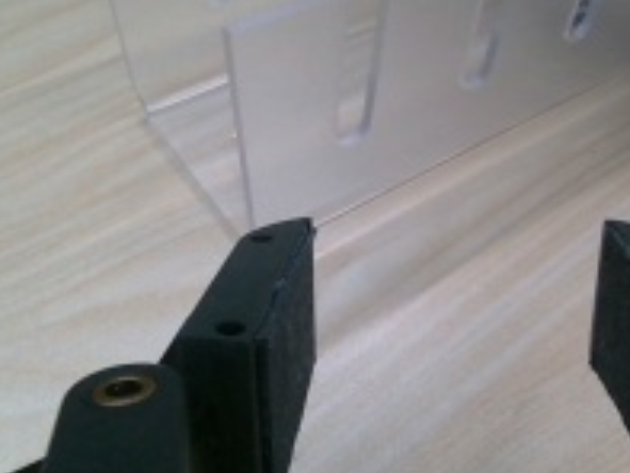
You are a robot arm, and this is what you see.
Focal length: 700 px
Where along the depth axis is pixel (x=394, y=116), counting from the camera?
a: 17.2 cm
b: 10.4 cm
a
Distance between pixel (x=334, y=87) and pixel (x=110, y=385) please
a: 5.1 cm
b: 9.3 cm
b
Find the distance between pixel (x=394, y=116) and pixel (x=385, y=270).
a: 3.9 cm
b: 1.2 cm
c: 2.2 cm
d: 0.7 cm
a
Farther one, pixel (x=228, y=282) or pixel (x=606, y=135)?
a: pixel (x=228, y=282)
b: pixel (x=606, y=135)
b
